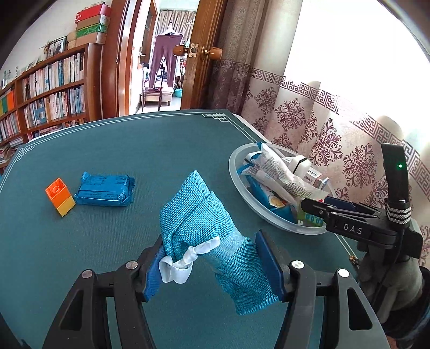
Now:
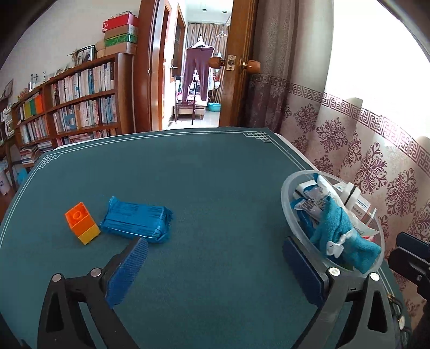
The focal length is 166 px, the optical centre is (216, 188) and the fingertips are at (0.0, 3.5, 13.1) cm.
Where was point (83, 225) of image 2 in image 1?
[61, 197]
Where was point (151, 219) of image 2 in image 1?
[117, 185]
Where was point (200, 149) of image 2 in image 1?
[162, 130]
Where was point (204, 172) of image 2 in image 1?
[164, 148]
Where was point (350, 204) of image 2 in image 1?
[299, 172]
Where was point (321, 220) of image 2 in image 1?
[266, 182]
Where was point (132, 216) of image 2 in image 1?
[101, 185]
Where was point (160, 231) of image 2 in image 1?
[124, 194]
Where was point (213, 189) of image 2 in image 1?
[171, 161]
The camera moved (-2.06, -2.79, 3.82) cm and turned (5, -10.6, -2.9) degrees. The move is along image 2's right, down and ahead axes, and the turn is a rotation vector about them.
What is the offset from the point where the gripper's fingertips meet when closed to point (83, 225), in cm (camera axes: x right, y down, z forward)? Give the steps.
Same point in image 1: (61, 197)
Lens distortion: too large to triangulate
Depth by eye ≈ 14.8 cm
Right of the camera ≈ -15.9 cm
Down from the camera ≈ 4.4 cm
Offset = (right, down, depth) - fingertips = (-15.9, 4.4, 14.8) - (0.0, 3.5, 13.1) = (-15.9, 0.9, 1.7) cm
Between the fingers? no
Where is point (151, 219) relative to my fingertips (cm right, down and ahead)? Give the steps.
Same point in image 1: (117, 185)
Lens distortion: too large to triangulate
Depth by eye ≈ 18.6 cm
Right of the camera ≈ -7.7 cm
Down from the camera ≈ 3.7 cm
Offset = (right, down, depth) - fingertips = (-7.7, 3.7, 18.6) - (0.0, 3.5, 13.1) = (-7.7, 0.2, 5.5) cm
Between the fingers? no
